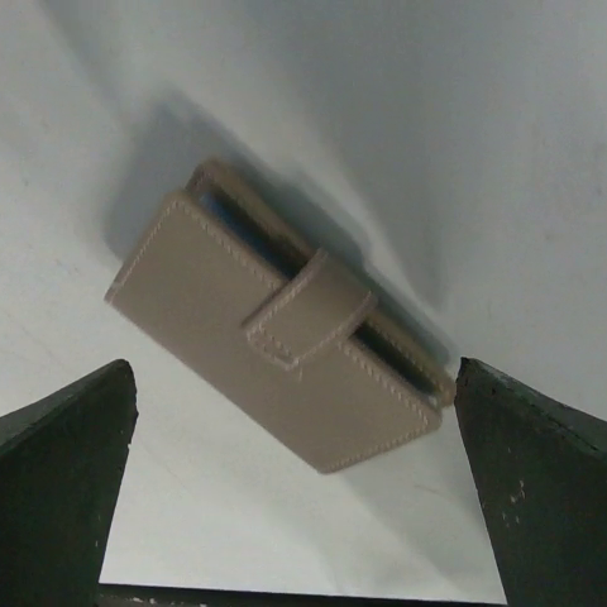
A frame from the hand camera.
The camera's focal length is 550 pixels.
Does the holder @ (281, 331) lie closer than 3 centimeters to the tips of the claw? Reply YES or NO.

YES

